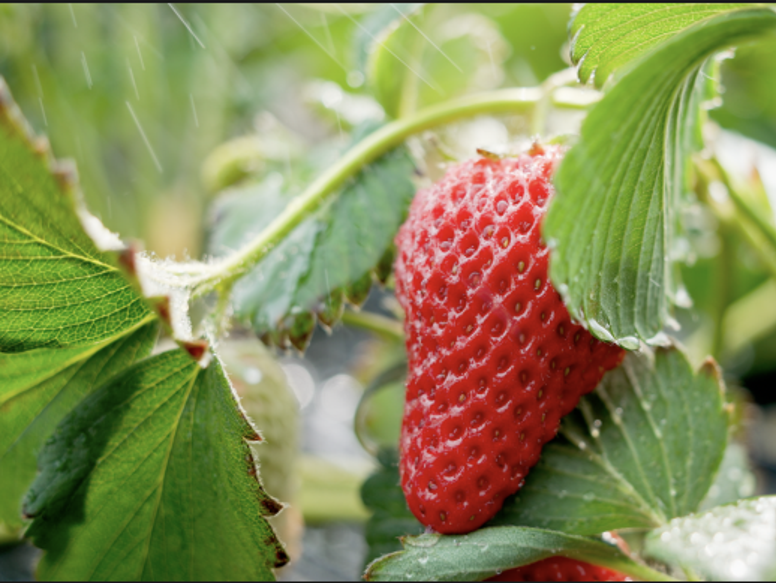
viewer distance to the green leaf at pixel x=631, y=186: 0.11 meters.
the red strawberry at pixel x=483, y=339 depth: 0.12 meters.
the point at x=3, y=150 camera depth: 0.10 meters.
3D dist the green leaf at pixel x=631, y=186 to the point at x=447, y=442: 0.04 meters.
